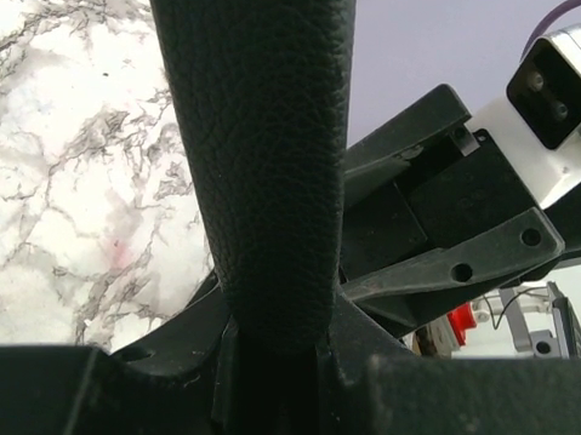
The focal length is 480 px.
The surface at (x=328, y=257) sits 78 mm from the camera.
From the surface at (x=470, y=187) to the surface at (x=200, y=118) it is 181 mm.
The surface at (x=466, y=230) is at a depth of 216 mm.
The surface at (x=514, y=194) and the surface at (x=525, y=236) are 22 mm apart.
